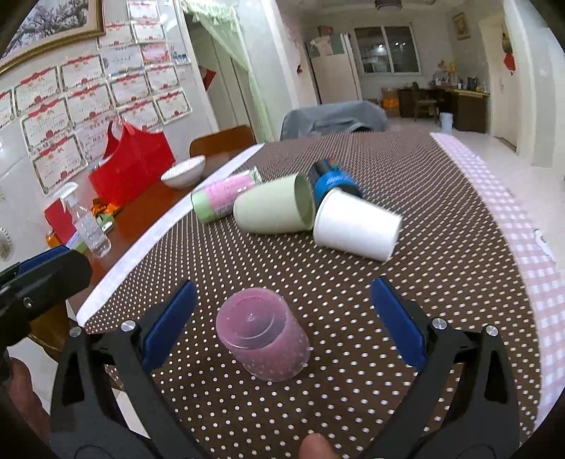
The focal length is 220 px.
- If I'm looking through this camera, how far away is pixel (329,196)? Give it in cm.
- 24.1 centimetres
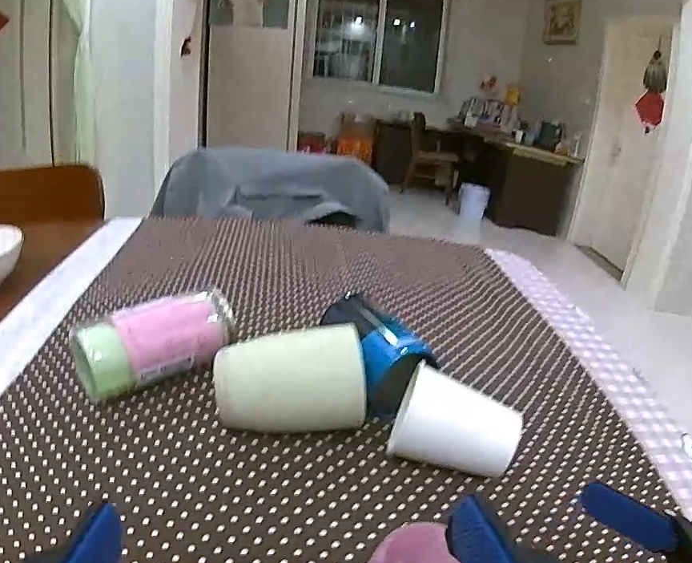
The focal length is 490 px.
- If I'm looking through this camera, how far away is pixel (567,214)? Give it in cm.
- 394.6 centimetres
